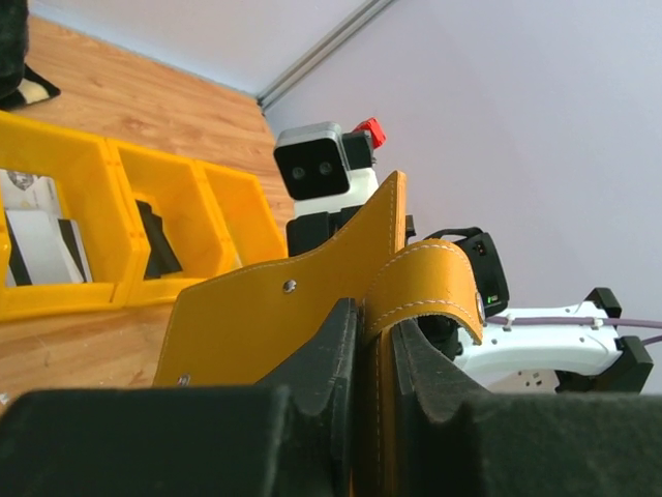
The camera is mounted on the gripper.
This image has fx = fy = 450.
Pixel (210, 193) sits 597 millimetres from the camera.
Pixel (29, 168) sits 493 millimetres from the camera.
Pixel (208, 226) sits 577 millimetres from the camera.
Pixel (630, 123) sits 725 millimetres from the camera.
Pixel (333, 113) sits 1010 millimetres from the camera.
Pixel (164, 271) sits 564 millimetres from the camera.
